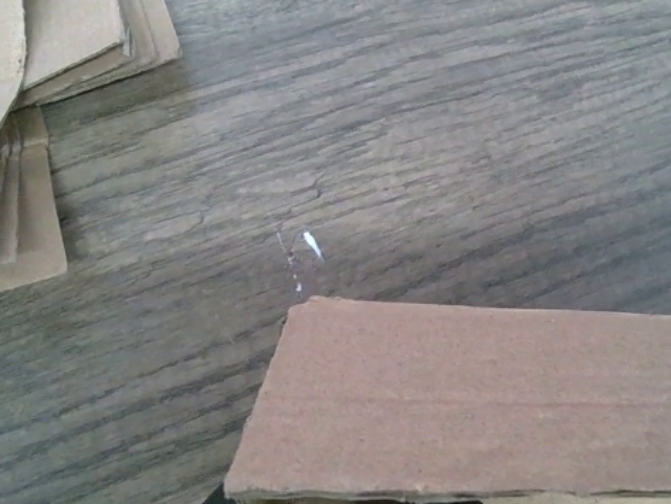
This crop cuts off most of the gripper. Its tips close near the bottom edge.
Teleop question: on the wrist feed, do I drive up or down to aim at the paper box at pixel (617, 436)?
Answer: Up
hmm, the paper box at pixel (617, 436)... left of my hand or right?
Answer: Right
